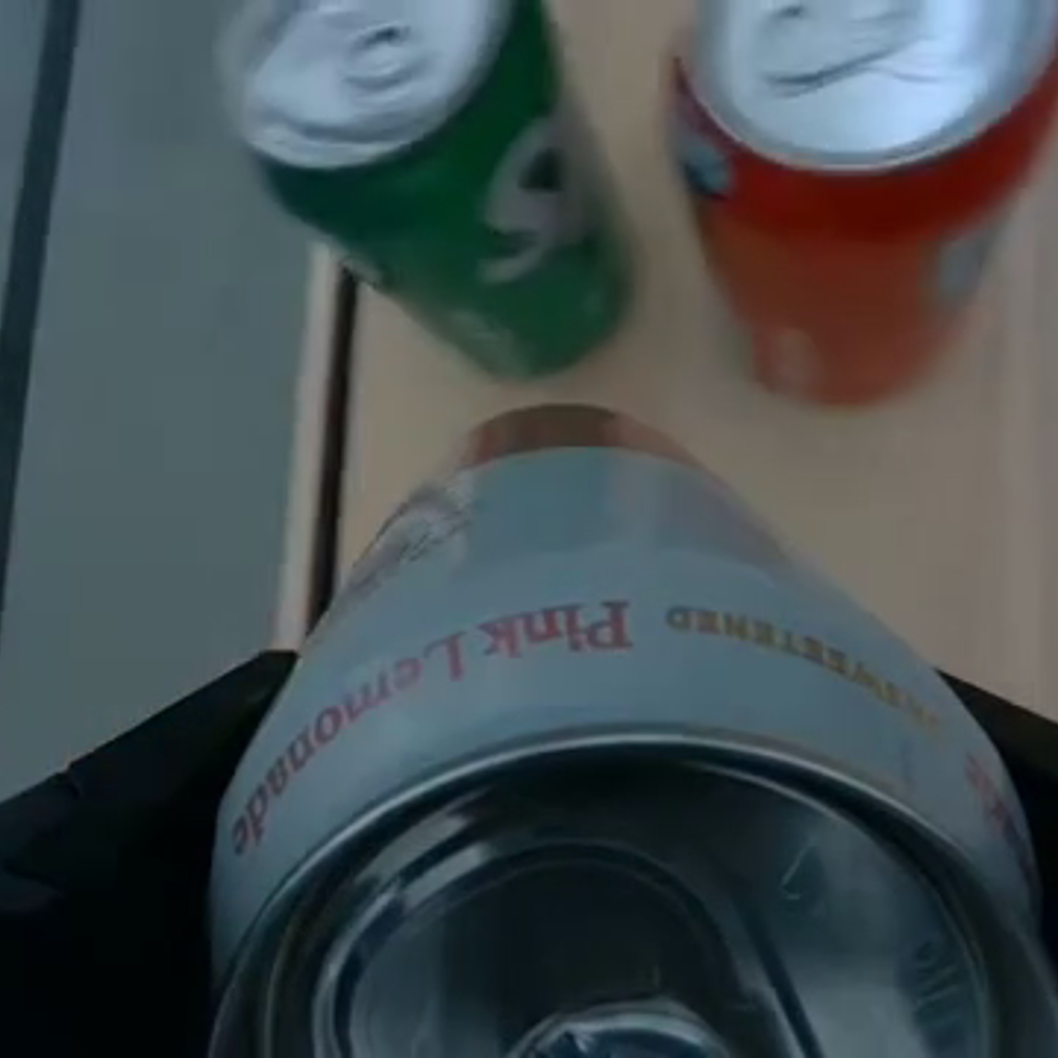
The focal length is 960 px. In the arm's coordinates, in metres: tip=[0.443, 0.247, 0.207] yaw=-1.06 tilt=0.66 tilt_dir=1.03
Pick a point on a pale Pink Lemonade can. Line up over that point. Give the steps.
Pale Pink Lemonade can: pixel (627, 739)
Spot straight below the gripper: (588, 704)
Offset right in the image ≈ 0.017 m
Offset up in the image ≈ -0.005 m
Image right, in the arm's axes = (cos(yaw), sin(yaw)) = (cos(-1.06), sin(-1.06)) = (0.489, -0.872)
Image up, in the arm's axes = (-sin(yaw), cos(yaw)) = (0.872, 0.489)
Move = offset right × image right + offset up × image up = 0.017 × (0.489, -0.872) + (-0.005) × (0.872, 0.489) = (0.004, -0.017) m
Target = tip + move = (0.443, 0.247) + (0.004, -0.017) = (0.447, 0.230) m
Length of the move = √(0.004² + (-0.017)²) = 0.017 m
Already lined up (within 0.02 m)? 0.017 < 0.02, so yes
